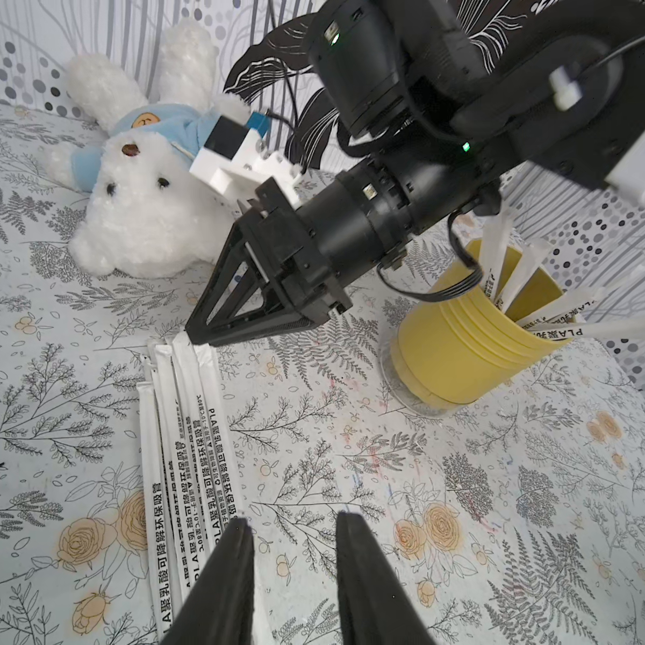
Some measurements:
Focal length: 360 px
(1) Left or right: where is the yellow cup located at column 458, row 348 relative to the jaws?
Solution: Hmm, right.
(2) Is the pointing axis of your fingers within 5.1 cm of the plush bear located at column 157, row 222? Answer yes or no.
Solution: no
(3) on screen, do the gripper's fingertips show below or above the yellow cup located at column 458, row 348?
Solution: In the picture, the gripper's fingertips are below the yellow cup located at column 458, row 348.
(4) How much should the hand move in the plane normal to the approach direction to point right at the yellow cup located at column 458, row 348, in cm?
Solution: It's 14.3 cm right and 6.9 cm down.
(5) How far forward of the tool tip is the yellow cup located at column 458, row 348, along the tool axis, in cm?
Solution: The yellow cup located at column 458, row 348: 20.7 cm.
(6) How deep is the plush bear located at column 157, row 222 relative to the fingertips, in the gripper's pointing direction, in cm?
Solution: 26.1 cm forward.
